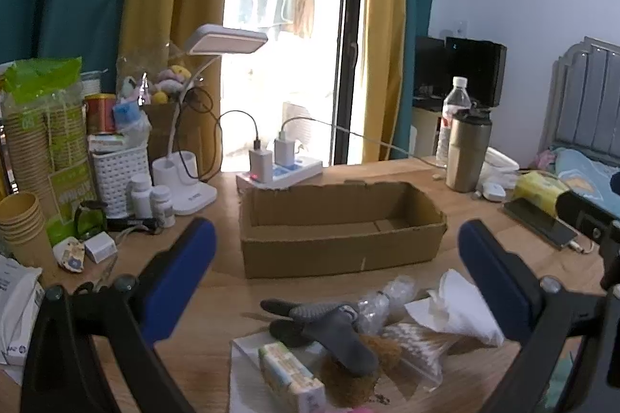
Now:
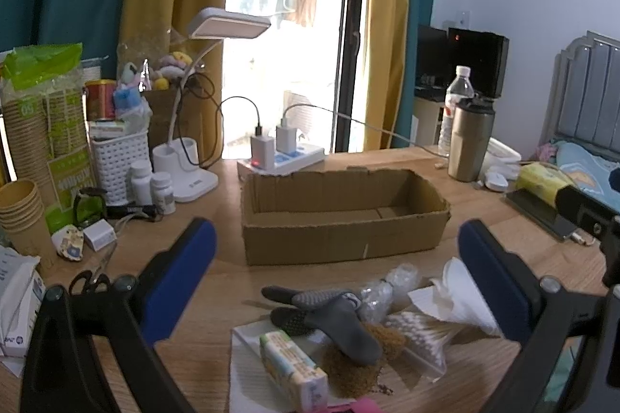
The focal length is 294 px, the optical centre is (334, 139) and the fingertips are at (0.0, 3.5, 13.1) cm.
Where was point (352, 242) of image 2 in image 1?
[349, 255]
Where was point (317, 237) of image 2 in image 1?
[315, 250]
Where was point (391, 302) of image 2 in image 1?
[388, 314]
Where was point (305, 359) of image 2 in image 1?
[302, 370]
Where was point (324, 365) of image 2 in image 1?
[321, 376]
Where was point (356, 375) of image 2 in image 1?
[353, 385]
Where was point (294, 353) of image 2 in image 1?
[292, 364]
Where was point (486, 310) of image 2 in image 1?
[484, 313]
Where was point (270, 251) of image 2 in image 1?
[268, 264]
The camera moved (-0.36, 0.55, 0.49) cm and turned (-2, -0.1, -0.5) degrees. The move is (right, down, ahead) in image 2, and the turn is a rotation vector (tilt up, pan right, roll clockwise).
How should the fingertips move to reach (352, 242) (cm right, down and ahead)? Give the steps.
In image 1: (349, 255)
Lens distortion: small
Without the rotation = (349, 255) rotated by (2, 0.1, 0.5) degrees = (348, 243)
Disparity in x = 348 - 352 = -4 px, too small to triangulate
Estimated depth ~ 33.2 cm
Right of the camera ~ 2.1 cm
Down from the camera ~ 12.1 cm
Offset = (right, down, depth) - fingertips = (2.1, 12.1, 33.2) - (0.0, 3.5, 13.1) = (2.1, 8.6, 20.1) cm
Between the fingers? no
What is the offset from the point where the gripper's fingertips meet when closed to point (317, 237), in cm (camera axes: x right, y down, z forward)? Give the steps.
In image 1: (315, 250)
Lens distortion: small
Without the rotation = (315, 250) rotated by (2, 0.1, 0.5) degrees = (315, 238)
Disparity in x = 315 - 317 = -2 px, too small to triangulate
Estimated depth ~ 31.6 cm
Right of the camera ~ -1.8 cm
Down from the camera ~ 10.9 cm
Offset = (right, down, depth) - fingertips = (-1.8, 10.9, 31.6) - (0.0, 3.5, 13.1) = (-1.8, 7.4, 18.5) cm
Between the fingers? no
